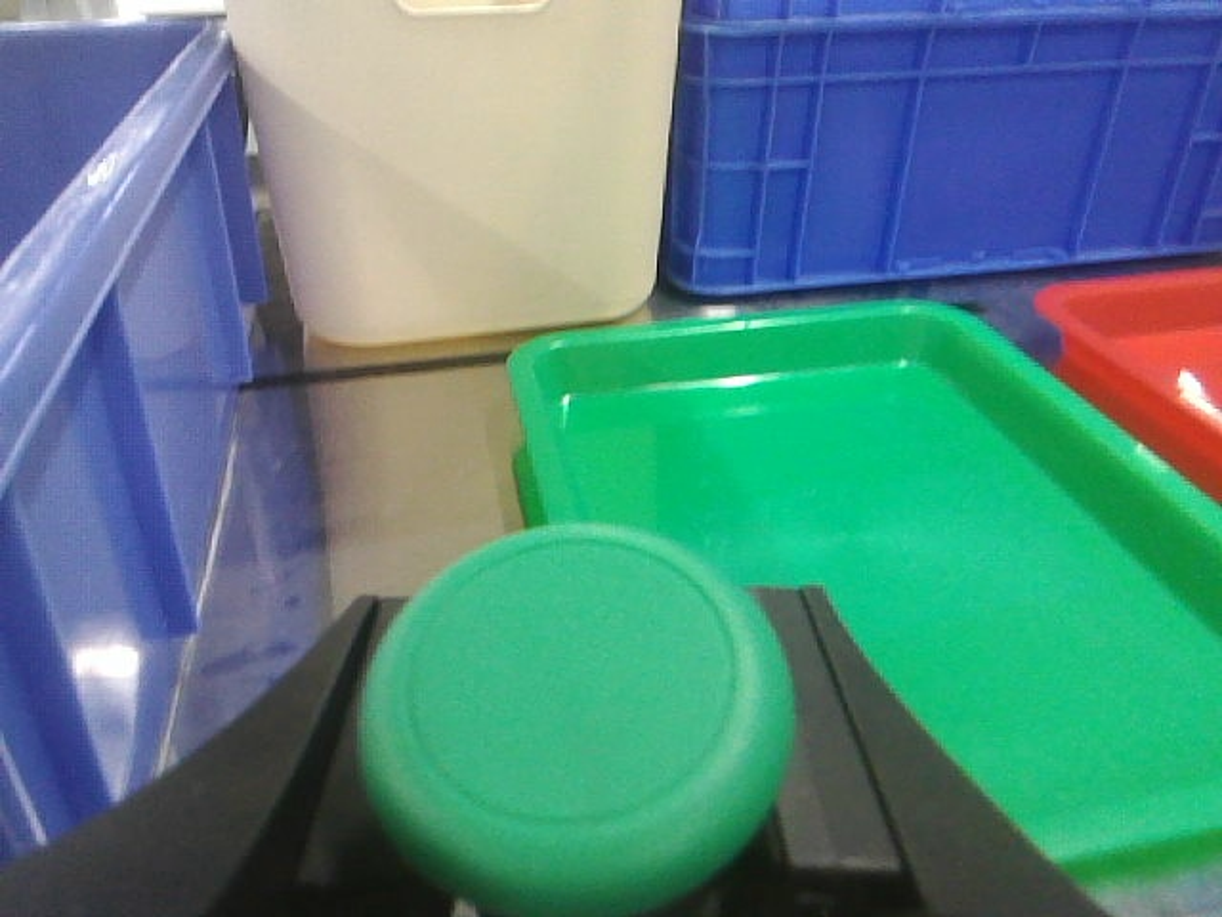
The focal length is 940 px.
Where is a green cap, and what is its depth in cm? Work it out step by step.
Location: (579, 707)
Edge pixels: (361, 721), (793, 721)
Span in the image = 793 − 361 = 432 px
Physical span ≈ 3.4 cm
Depth = focal length × physical span / span in the image = 940 × 3.4 / 432 = 7.4 cm
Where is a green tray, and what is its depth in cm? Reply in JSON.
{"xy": [1020, 568], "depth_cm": 38.1}
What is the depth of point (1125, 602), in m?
0.36
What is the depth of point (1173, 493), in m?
0.38
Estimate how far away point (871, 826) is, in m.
0.07
